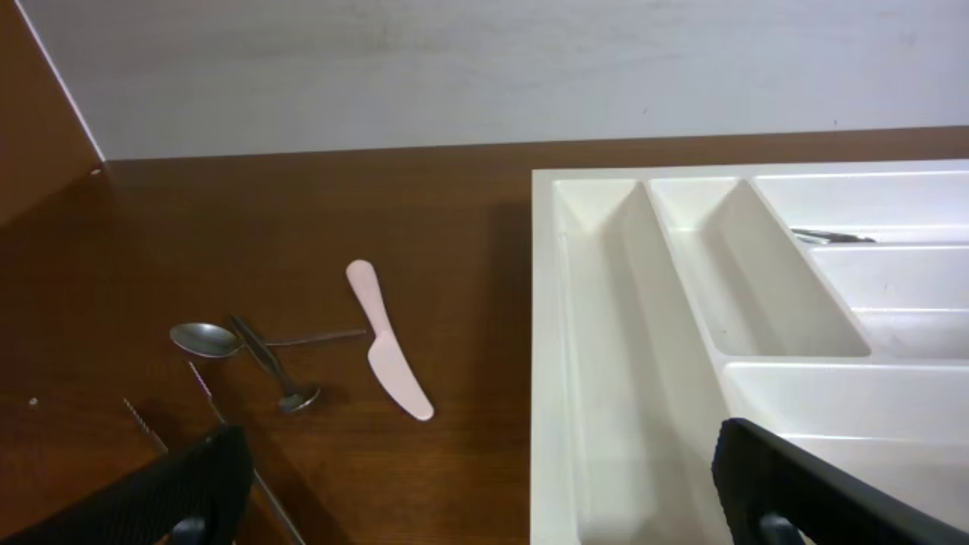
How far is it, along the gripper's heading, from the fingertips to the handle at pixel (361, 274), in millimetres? 290 millimetres more.
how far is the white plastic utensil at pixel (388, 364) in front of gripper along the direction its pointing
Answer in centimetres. About 19.2 centimetres along the axis.
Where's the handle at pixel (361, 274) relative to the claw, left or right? Left, as far as I can tell.
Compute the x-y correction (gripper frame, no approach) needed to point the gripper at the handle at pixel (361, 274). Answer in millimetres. The sideways and vertical offset from the gripper's axis to the handle at pixel (361, 274) is 103 millimetres to the left and 105 millimetres down.
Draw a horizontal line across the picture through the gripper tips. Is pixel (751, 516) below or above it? In the picture, pixel (751, 516) is below the gripper tips.
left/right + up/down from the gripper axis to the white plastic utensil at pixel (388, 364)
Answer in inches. It's 2.5 inches to the left and 4.8 inches down in the gripper's frame.
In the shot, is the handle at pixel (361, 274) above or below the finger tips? The handle at pixel (361, 274) appears above the finger tips in the shot.
